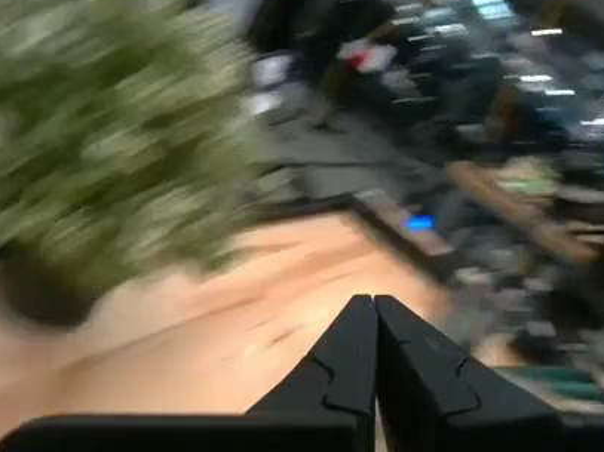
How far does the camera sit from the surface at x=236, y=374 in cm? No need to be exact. 38cm
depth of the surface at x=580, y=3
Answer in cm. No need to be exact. 354cm
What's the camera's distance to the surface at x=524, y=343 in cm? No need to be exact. 72cm
